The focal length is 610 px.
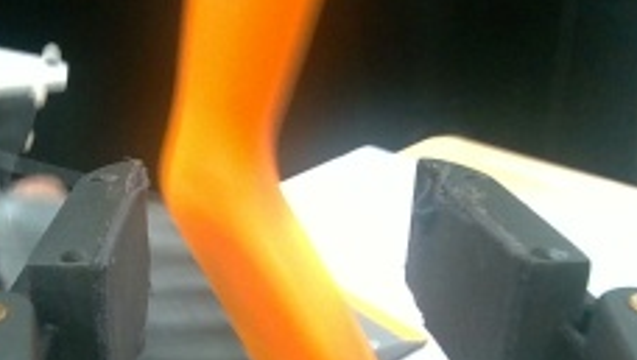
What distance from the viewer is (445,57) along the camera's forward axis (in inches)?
60.50

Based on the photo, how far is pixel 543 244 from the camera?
3.12 inches

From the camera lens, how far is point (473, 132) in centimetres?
158.6

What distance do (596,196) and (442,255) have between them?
0.497m

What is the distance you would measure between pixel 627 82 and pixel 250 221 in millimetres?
1608

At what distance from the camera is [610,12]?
4.700 feet

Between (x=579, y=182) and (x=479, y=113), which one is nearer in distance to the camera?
(x=579, y=182)

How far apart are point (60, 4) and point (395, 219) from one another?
2.516 feet

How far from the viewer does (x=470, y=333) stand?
88 millimetres

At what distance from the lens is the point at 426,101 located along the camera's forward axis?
62.42 inches

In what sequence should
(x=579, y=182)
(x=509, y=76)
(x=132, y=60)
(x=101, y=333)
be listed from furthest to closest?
(x=509, y=76) > (x=132, y=60) > (x=579, y=182) > (x=101, y=333)

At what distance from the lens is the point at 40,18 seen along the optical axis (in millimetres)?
980

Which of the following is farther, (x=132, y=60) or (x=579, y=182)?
(x=132, y=60)

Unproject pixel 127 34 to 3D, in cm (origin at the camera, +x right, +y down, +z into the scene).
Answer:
(-35.1, -26.6, 109.0)

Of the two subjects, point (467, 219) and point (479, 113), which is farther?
point (479, 113)

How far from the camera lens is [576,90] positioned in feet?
4.965

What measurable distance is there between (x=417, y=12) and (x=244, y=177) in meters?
1.491

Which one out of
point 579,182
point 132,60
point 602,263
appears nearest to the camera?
point 602,263

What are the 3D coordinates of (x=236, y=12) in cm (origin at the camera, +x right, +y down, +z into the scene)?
(-1.1, -2.3, 8.2)

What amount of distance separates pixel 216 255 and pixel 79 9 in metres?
1.063

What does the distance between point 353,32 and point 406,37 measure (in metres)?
0.137

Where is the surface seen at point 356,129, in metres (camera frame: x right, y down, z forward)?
(0.090, -0.126, 1.578)

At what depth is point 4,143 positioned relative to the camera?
0.187m
